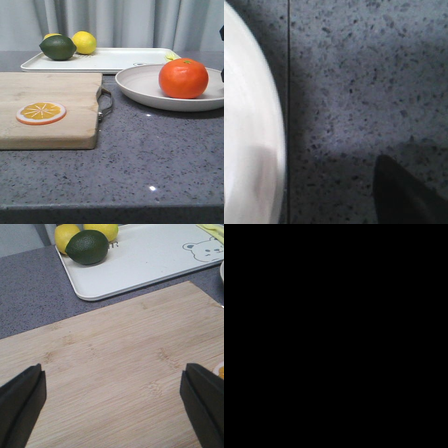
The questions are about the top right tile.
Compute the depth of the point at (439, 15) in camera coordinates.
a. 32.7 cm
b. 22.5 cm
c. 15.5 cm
c. 15.5 cm
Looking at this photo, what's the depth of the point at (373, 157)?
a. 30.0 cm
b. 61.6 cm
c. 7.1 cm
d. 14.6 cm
d. 14.6 cm
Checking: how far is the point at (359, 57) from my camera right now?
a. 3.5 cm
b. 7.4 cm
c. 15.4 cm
c. 15.4 cm
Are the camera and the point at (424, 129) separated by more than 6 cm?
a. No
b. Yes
b. Yes
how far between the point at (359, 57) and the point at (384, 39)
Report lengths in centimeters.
1.4 cm
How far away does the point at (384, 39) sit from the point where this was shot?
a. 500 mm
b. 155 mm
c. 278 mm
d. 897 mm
b. 155 mm
